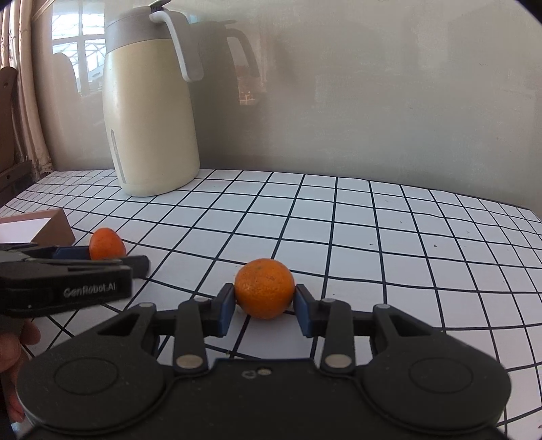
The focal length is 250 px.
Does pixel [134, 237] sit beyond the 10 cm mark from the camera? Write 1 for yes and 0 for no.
1

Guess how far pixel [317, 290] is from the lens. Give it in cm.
Around 18.5 cm.

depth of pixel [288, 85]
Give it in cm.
That's 32.9 cm.

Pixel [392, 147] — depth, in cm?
Estimated at 33.1 cm.

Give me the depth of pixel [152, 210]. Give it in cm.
Its depth is about 30.4 cm.

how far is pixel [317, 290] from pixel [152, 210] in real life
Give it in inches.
It's about 9.1 in.

